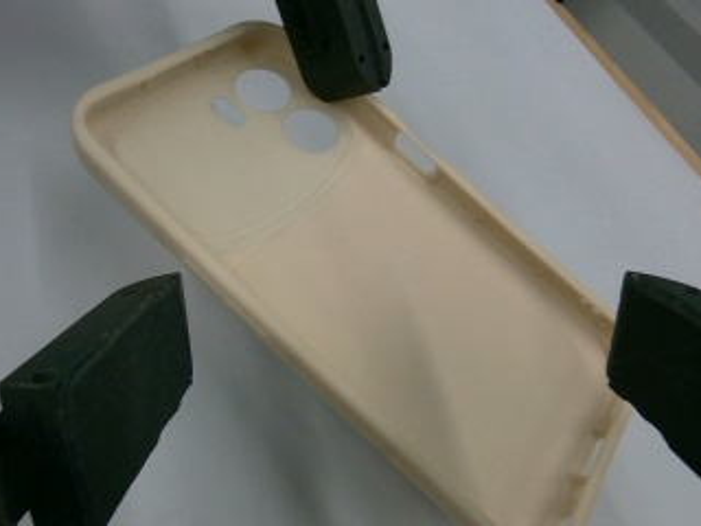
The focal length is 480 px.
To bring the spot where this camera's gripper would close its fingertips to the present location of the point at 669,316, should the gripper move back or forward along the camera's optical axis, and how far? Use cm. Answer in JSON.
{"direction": "back", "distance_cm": 3.2}

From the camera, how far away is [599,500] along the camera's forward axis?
176 mm

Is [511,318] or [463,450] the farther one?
[511,318]

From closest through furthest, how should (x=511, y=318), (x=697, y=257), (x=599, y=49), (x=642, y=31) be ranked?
(x=511, y=318), (x=697, y=257), (x=599, y=49), (x=642, y=31)

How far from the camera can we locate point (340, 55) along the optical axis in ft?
0.47

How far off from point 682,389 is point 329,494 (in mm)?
104

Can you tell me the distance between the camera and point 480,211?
6.06 inches

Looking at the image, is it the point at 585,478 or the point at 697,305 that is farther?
the point at 585,478

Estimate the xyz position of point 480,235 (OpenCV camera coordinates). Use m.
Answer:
(0.043, -0.009, 0.156)

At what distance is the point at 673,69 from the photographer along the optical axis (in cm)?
129.5

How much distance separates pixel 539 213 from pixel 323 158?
166 millimetres

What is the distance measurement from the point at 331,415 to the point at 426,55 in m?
0.26

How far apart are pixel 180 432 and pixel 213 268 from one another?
0.06 meters

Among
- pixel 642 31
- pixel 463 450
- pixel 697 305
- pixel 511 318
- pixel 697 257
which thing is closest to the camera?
pixel 697 305

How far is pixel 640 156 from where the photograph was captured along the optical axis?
363 mm

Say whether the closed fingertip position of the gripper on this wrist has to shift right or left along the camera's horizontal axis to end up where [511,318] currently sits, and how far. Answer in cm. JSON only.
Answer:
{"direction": "right", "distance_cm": 3.9}

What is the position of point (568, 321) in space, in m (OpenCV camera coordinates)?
(0.071, 0.019, 0.153)

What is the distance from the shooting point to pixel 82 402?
0.06 metres

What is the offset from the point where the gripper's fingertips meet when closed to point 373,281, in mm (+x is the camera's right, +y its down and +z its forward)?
(-4, -1, 26)

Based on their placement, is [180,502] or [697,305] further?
[180,502]

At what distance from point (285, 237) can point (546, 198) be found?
0.20 metres

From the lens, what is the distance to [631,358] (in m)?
0.09

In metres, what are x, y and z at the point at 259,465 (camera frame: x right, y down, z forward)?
(-0.027, 0.061, 0.142)

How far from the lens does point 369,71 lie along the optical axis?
14.6 centimetres

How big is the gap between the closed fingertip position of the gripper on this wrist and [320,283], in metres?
0.03

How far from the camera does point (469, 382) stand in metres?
0.13

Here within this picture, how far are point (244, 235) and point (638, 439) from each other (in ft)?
0.61
